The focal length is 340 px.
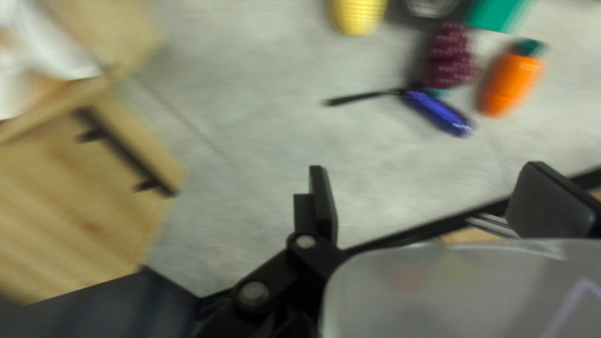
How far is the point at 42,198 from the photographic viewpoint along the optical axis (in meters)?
0.290

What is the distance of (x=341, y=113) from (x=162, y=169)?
8.36 inches

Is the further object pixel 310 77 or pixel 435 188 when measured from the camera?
pixel 435 188

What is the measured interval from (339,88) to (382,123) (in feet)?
0.224

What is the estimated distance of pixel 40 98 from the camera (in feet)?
0.834

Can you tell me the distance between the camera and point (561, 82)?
13.72 inches

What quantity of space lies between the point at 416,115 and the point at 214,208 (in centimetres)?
31.9

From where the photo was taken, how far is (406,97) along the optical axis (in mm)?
352

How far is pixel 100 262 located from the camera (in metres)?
0.336

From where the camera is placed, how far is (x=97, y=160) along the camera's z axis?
32.9cm

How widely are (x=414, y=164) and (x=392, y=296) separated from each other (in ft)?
1.269

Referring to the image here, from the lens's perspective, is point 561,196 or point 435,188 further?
point 435,188

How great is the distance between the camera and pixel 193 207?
51.8cm

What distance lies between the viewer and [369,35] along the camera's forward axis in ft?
1.083

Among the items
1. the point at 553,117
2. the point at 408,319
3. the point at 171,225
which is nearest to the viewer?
the point at 408,319

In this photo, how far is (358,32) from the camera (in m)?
0.301

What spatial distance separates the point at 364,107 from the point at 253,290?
320 mm

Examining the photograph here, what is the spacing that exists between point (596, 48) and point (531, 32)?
69mm

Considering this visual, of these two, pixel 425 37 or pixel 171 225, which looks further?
pixel 171 225

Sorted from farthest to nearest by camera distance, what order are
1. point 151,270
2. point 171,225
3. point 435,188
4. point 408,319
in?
point 151,270 → point 171,225 → point 435,188 → point 408,319

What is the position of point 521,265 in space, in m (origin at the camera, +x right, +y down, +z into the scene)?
(0.050, 0.021, 0.076)

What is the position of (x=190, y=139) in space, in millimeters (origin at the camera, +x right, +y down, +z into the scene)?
(-138, -41, 430)

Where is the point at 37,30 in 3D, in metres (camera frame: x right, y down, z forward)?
(-0.176, -0.095, 0.226)
